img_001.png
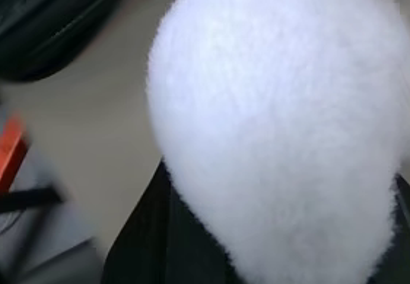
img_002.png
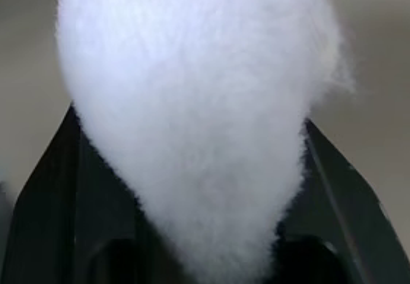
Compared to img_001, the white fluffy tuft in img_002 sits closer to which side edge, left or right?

left

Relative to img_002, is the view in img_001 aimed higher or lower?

higher

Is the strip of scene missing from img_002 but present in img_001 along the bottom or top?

top

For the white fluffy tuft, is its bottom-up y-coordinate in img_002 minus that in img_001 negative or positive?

positive

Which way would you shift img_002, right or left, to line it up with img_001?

right

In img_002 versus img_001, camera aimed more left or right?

right

